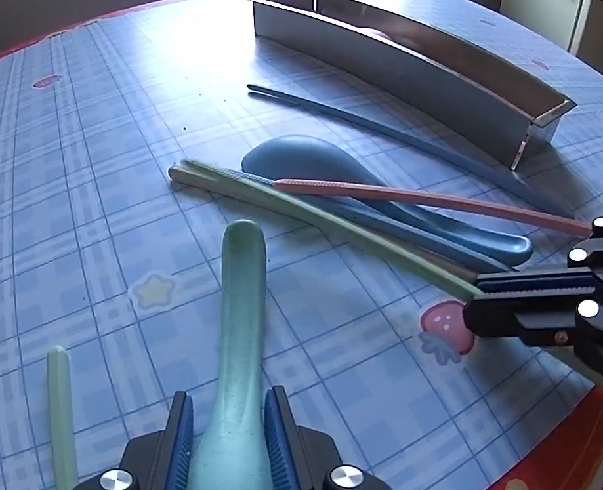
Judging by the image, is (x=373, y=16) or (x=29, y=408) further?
(x=373, y=16)

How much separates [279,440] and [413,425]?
2.25 inches

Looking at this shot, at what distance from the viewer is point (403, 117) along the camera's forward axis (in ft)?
0.85

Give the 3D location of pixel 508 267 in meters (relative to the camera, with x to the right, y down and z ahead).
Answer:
(0.093, 0.006, 0.163)

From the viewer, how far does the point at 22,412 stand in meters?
0.11

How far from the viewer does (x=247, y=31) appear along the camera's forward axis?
372 mm

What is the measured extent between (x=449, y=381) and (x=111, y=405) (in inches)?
4.76

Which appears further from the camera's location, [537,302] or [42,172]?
[42,172]

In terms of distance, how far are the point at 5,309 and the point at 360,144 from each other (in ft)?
0.67

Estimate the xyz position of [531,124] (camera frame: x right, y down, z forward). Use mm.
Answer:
(137, -74, 203)

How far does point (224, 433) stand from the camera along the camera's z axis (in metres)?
0.10

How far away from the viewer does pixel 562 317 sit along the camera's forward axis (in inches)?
4.61

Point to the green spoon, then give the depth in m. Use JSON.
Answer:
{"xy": [238, 410], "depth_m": 0.112}

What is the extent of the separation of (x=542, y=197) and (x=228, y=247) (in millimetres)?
187

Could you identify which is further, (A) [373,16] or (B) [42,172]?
(A) [373,16]

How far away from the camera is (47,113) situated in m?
0.26

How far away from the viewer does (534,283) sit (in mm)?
135

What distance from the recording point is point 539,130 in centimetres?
22.0
